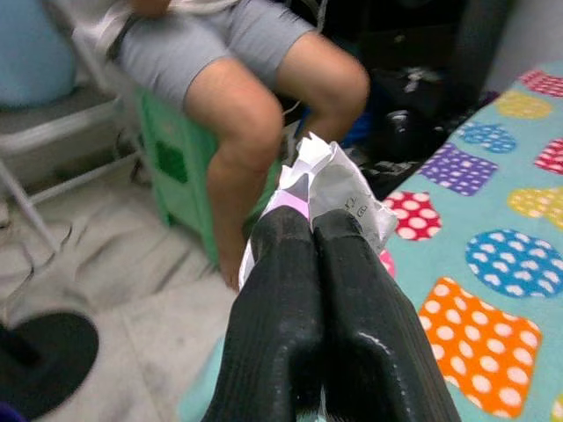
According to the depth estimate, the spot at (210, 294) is 102.5 cm from the camera.
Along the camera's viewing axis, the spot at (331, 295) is 6.3 cm out.
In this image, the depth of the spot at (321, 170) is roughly 11.1 cm.
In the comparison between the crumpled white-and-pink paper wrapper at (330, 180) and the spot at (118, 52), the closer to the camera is the crumpled white-and-pink paper wrapper at (330, 180).
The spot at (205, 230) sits 104.9 cm from the camera.
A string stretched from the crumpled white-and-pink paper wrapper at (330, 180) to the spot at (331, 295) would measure 5.6 cm.
